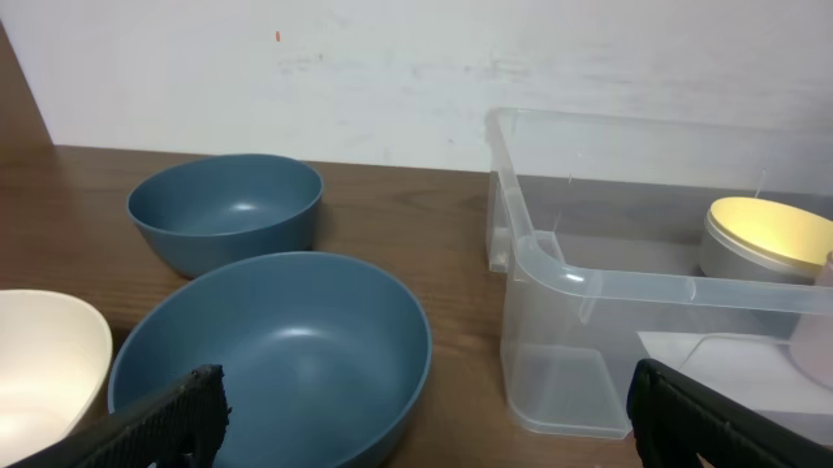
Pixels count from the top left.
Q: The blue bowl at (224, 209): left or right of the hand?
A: From what I can see, left.
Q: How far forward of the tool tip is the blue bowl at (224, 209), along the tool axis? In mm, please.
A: The blue bowl at (224, 209) is 355 millimetres ahead.
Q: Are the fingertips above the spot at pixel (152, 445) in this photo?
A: Yes.
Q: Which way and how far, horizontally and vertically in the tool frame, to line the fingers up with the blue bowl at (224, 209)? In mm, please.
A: It's 214 millimetres left and 106 millimetres down in the gripper's frame.
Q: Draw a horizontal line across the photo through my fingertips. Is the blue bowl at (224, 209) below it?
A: No.
